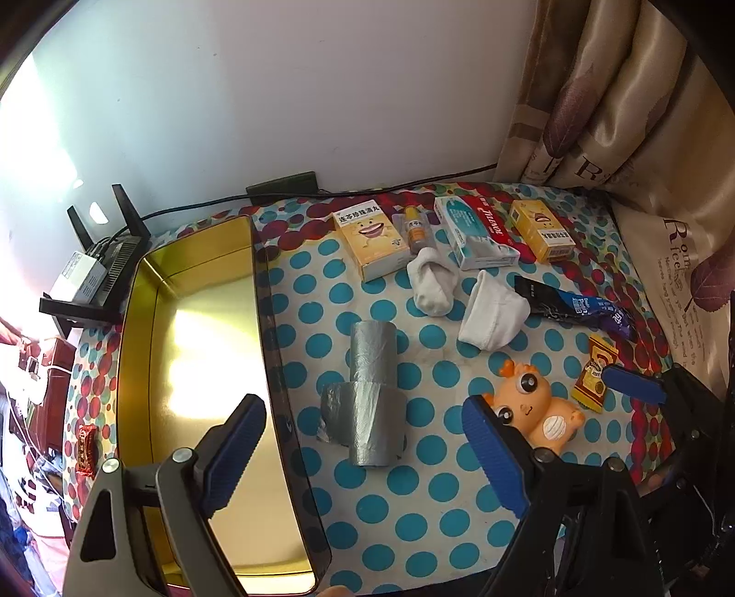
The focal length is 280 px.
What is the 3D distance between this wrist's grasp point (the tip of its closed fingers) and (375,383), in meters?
0.07

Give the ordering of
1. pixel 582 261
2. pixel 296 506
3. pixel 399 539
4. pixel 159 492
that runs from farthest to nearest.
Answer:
pixel 582 261 > pixel 399 539 > pixel 296 506 > pixel 159 492

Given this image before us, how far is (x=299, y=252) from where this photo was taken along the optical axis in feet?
1.00

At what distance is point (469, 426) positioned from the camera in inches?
4.04

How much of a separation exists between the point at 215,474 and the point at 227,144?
0.37 meters

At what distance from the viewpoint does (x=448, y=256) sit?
11.53 inches

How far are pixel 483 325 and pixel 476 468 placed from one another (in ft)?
0.38

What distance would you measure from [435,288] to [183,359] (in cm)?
25.2

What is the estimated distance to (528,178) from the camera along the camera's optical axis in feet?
1.14

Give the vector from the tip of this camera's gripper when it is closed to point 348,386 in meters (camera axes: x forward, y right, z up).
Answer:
(0.075, -0.010, -0.017)

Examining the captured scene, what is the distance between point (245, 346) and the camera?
0.25 m

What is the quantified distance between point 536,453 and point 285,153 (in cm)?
38.4

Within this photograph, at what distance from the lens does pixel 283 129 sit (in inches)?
11.13

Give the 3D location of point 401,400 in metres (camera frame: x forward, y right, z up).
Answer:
(0.203, 0.028, -0.063)

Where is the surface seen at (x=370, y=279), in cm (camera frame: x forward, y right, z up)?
(27.7, 0.8, 3.6)

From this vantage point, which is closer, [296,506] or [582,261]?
[296,506]

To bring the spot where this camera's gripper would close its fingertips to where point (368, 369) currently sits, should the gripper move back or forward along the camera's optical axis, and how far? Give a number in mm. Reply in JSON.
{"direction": "forward", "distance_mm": 78}

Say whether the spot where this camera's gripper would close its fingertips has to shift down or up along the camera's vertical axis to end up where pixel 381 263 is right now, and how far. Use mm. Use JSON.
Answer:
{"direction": "up", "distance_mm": 84}

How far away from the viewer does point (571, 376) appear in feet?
0.70

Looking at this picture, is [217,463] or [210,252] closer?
[217,463]

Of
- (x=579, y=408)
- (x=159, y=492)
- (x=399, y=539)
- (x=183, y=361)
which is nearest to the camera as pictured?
(x=159, y=492)

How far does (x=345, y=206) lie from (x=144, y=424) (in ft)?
1.11

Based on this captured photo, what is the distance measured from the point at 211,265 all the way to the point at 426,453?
30.1cm

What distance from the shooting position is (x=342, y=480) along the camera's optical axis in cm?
19.0

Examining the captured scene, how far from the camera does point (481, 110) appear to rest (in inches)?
10.93

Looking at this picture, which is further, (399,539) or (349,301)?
(349,301)

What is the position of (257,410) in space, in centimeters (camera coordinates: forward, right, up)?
(10.2, -4.2, -3.7)
